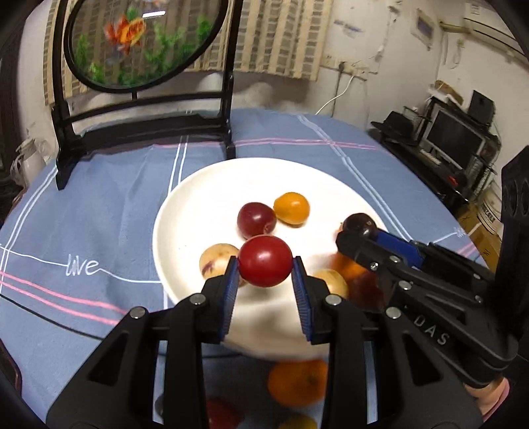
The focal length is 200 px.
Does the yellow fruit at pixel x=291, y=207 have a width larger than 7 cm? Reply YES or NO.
NO
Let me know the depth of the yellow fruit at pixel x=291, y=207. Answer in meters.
About 0.217 m from the camera.
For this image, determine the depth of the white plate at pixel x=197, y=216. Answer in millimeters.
It's roughly 215 mm from the lens.
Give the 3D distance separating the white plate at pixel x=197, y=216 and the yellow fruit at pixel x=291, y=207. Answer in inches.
I get 4.0 in.
